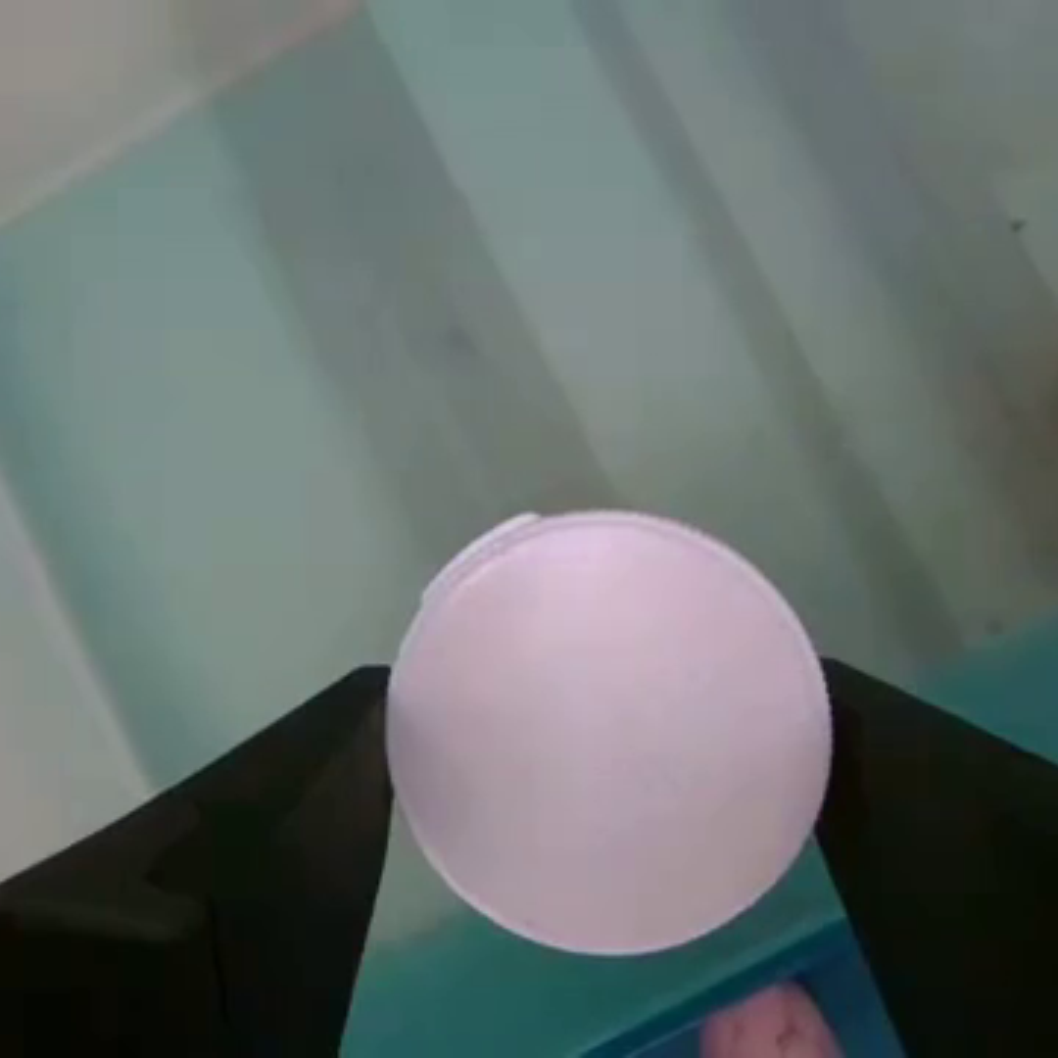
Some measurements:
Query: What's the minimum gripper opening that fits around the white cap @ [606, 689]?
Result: 0.043 m
